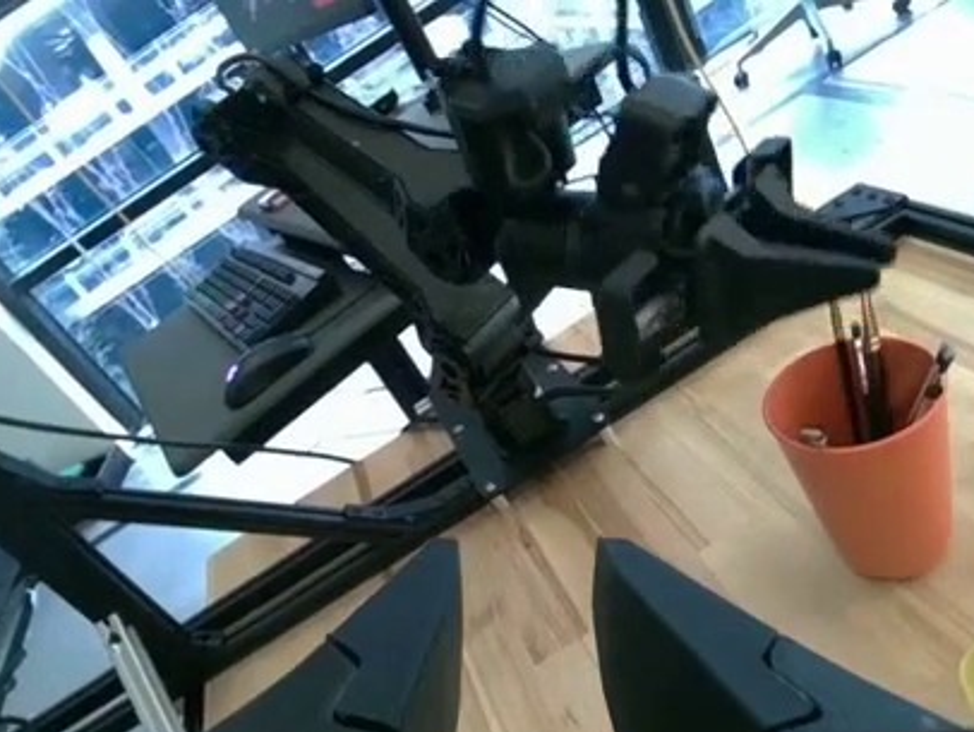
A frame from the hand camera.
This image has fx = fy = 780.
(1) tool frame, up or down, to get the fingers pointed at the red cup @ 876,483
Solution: down
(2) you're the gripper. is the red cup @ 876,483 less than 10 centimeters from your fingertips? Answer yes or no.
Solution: no
